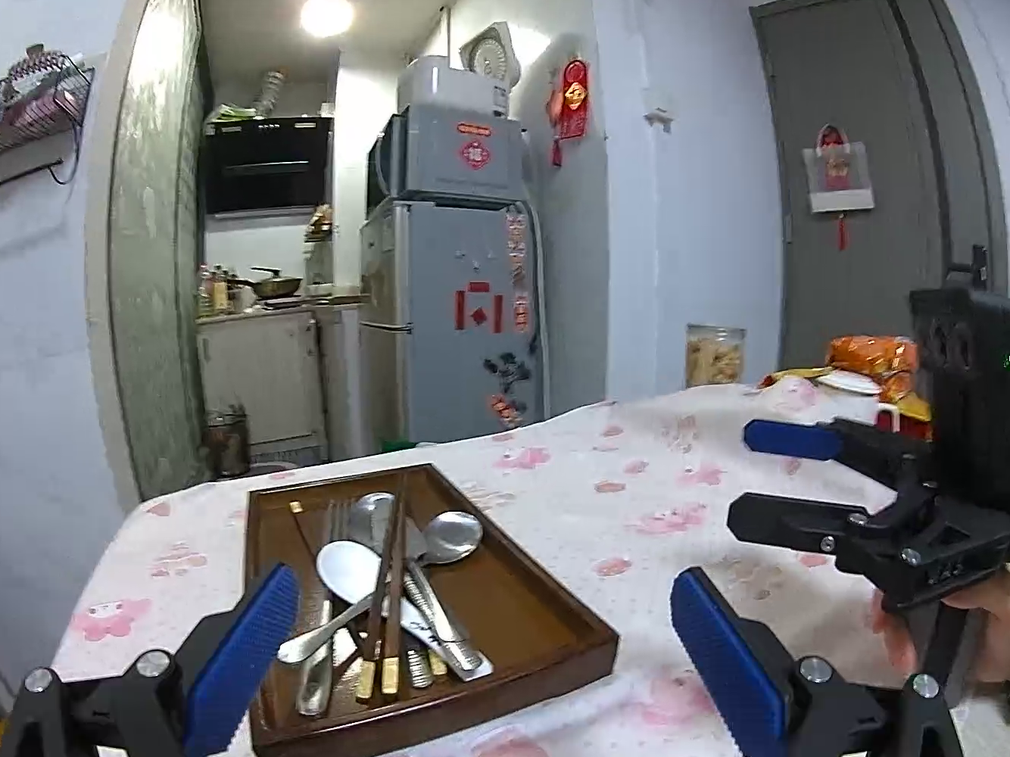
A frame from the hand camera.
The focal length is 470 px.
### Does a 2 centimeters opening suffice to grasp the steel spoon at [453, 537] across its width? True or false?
False

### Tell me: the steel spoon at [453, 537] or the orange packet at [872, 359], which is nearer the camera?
The steel spoon, by the look of it.

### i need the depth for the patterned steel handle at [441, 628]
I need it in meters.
Depth: 0.225 meters.

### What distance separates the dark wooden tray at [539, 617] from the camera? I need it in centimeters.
Somewhere near 25.3 centimeters.

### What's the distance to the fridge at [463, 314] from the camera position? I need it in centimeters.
Maybe 113.8 centimeters.

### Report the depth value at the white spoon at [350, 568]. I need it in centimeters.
26.8 centimeters.

